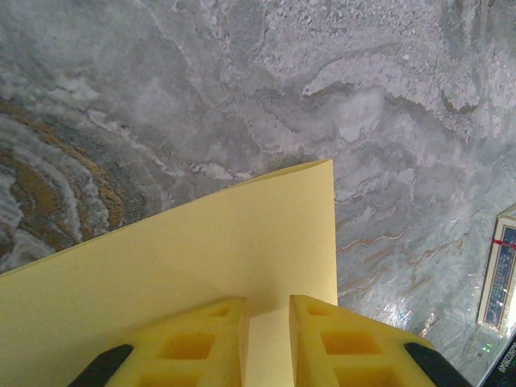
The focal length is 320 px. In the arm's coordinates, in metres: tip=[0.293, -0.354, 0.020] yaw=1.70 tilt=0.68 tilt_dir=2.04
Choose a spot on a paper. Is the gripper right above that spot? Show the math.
Paper: pixel (226, 243)
Going straight down, the gripper lands at: (260, 308)
Offset right in the picture ≈ -0.011 m
Offset up in the picture ≈ 0.024 m
Picture right, in the arm's axes = (cos(yaw), sin(yaw)) = (cos(1.70), sin(1.70)) = (-0.129, 0.992)
Picture up, in the arm's axes = (-sin(yaw), cos(yaw)) = (-0.992, -0.129)
Move = offset right · picture right + offset up · picture up = -0.011 · (-0.129, 0.992) + 0.024 · (-0.992, -0.129) = (-0.022, -0.014) m
Target = tip + move = (0.293, -0.354) + (-0.022, -0.014) = (0.271, -0.368) m
Length of the move = √((-0.022)² + (-0.014)²) = 0.026 m
Lined up (within 0.02 m)? 0.026 ≥ 0.02, so no
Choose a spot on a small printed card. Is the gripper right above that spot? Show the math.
Small printed card: pixel (501, 279)
Going straight down, the gripper lands at: (260, 308)
Offset right in the picture ≈ 0.206 m
Offset up in the picture ≈ -0.055 m (measured in the arm's xy plane; from this camera angle, the point appears above the landing spot)
Picture right, in the arm's axes = (cos(yaw), sin(yaw)) = (cos(1.70), sin(1.70)) = (-0.129, 0.992)
Picture up, in the arm's axes = (-sin(yaw), cos(yaw)) = (-0.992, -0.129)
Move = offset right · picture right + offset up · picture up = 0.206 · (-0.129, 0.992) + (-0.055) · (-0.992, -0.129) = (0.028, 0.211) m
Target = tip + move = (0.293, -0.354) + (0.028, 0.211) = (0.321, -0.143) m
Length of the move = √(0.028² + 0.211²) = 0.213 m
Lined up (within 0.02 m)? 0.213 ≥ 0.02, so no
